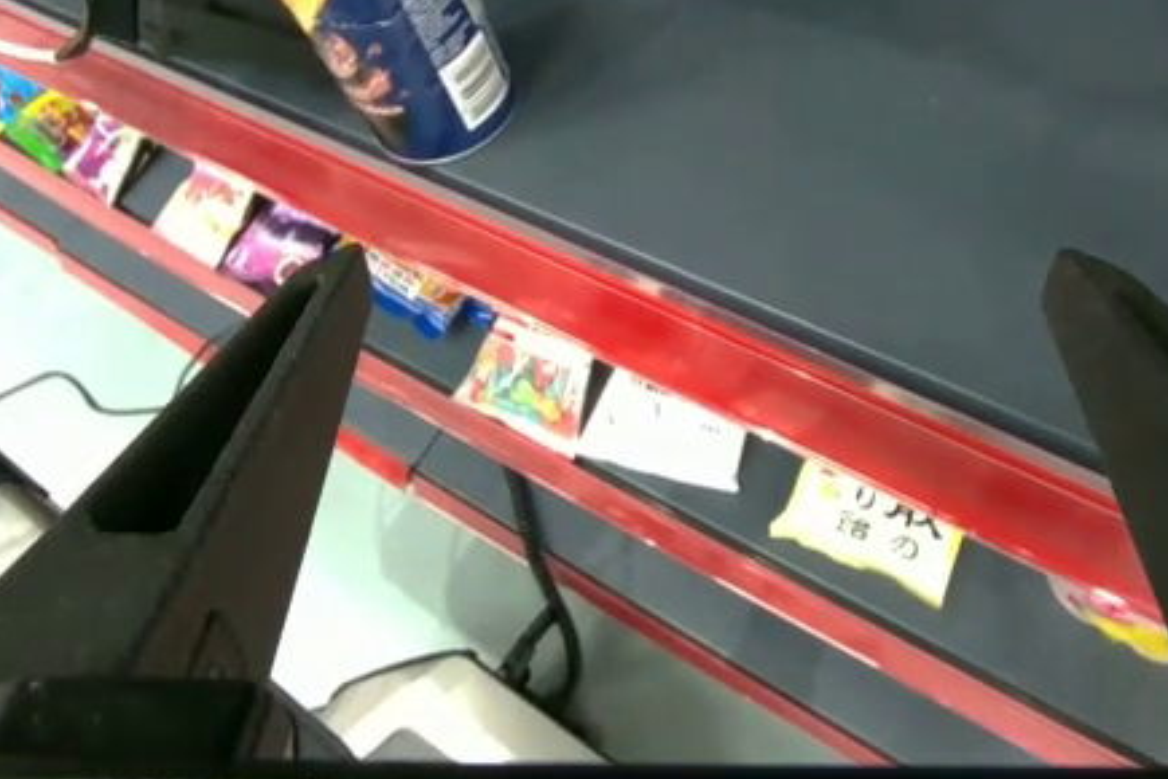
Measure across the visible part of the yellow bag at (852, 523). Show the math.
Actual size ~ 12.1 cm
Opposite edges: (791, 497), (951, 566)
Apparent size = sqrt((951 - 791)**2 + (566 - 497)**2) = 174 px
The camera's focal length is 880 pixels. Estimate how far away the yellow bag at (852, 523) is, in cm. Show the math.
Depth = focal length * actual size / apparent size = 880 * 12.1 / 174 = 61.2 cm
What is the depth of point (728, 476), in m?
0.688
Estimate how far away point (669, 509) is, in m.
0.698
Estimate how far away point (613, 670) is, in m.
1.115
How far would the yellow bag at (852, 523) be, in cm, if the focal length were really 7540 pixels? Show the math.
Depth = focal length * actual size / apparent size = 7540 * 12.1 / 174 = 524.3 cm
